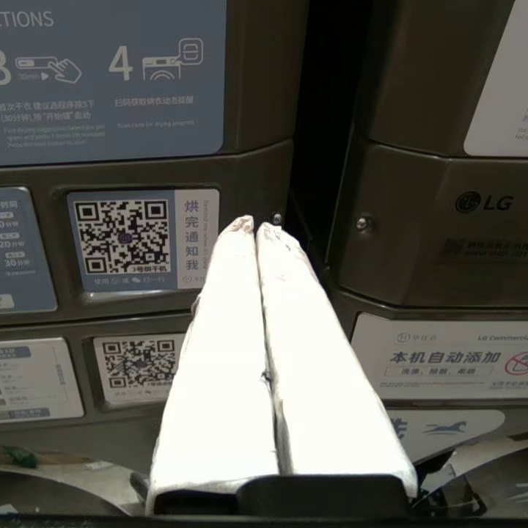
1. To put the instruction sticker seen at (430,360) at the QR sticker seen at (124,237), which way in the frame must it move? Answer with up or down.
up
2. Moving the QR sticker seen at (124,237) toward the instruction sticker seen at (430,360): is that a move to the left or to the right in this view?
right
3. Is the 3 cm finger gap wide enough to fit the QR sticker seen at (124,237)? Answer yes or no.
No
